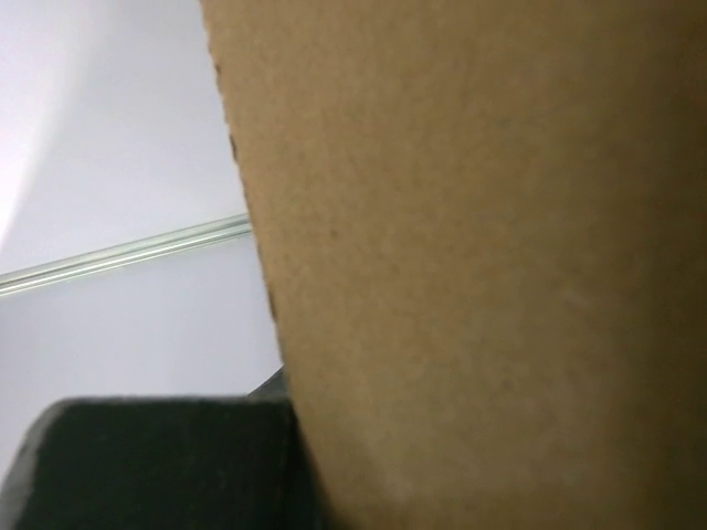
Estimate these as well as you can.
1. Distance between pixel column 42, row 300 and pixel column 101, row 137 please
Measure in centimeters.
44.2 centimeters
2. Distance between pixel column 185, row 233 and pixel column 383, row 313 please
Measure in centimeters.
78.0 centimeters
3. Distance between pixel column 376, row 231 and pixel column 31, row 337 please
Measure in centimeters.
93.4 centimeters
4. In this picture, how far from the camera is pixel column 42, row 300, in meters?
0.785 meters
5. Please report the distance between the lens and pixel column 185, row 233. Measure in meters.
0.770 meters
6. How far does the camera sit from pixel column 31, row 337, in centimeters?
77.1 centimeters
